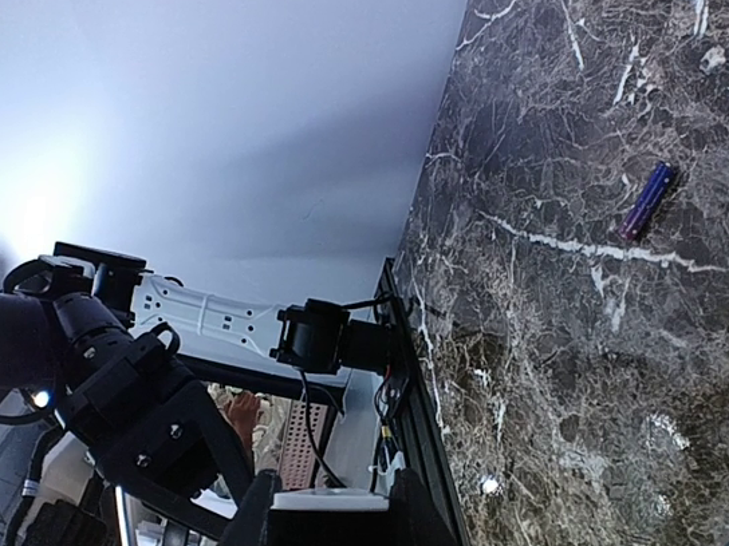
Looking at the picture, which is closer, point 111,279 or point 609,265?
point 609,265

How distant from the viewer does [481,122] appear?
17.81 inches

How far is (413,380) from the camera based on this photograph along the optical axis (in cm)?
49.5

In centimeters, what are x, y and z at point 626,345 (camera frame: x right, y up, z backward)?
(12.8, -3.6, -19.8)

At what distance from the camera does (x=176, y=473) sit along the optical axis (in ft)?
0.664

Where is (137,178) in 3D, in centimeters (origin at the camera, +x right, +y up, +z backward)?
(-37.3, 15.5, -68.2)

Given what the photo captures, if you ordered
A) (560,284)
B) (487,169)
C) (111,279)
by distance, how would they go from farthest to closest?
1. (111,279)
2. (487,169)
3. (560,284)

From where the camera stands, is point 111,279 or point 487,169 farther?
point 111,279

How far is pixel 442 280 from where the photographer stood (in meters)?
0.485

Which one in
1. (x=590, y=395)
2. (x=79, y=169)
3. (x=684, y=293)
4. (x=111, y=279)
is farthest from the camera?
(x=79, y=169)

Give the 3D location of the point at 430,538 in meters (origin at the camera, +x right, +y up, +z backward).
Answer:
(0.012, -0.044, -0.067)

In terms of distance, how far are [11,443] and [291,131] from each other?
4368mm

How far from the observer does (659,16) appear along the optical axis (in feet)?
0.626

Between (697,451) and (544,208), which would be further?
(544,208)

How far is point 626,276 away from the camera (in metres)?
0.208

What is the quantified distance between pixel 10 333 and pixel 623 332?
0.317 meters

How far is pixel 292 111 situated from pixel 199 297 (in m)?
0.319

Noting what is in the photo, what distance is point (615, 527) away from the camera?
168 millimetres

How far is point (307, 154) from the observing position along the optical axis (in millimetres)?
685

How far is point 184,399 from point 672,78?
28.8cm

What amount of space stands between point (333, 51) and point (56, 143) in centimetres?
49.5

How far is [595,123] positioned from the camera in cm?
25.1

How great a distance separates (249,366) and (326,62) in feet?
1.810
